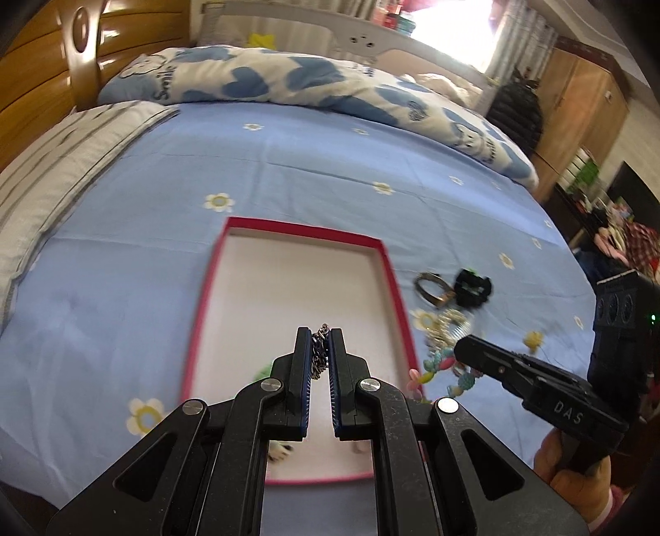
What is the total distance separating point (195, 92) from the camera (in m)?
0.564

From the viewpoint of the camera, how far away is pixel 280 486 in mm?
150

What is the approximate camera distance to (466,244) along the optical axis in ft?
1.460

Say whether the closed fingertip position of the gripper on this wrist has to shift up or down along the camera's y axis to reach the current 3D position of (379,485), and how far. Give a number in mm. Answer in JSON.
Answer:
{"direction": "down", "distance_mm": 20}

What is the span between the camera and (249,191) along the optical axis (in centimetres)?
38.2

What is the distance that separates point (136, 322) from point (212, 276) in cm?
9.9

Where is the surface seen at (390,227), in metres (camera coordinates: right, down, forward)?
(0.120, -0.073, 0.410)

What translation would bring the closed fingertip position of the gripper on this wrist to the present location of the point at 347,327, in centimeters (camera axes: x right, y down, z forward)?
(3.2, 2.6, 14.2)

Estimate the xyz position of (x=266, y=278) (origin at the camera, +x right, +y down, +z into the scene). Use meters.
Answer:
(-0.059, 0.008, 0.289)

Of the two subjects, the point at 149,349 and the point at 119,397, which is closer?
the point at 119,397

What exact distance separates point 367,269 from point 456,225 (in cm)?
28.2

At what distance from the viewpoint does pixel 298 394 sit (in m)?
0.077

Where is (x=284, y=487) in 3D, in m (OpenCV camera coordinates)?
(-0.027, 0.176, 0.149)

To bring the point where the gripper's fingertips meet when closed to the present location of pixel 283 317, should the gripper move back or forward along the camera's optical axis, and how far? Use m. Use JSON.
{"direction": "forward", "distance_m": 0.131}

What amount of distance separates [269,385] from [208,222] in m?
0.296

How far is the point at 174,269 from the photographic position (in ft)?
0.861

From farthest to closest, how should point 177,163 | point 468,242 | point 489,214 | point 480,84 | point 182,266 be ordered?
point 480,84, point 489,214, point 468,242, point 177,163, point 182,266

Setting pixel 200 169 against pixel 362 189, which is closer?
pixel 200 169

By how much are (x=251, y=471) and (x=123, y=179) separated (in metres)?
0.493

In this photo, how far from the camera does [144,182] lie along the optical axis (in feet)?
1.120

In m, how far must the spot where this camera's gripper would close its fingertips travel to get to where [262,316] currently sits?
0.139

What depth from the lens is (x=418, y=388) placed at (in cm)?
21.5

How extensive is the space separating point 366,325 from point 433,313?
0.107 meters

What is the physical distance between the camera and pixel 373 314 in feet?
0.961

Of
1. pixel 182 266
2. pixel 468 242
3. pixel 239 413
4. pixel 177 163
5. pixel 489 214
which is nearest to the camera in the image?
pixel 239 413

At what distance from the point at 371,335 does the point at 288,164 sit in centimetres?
35.2
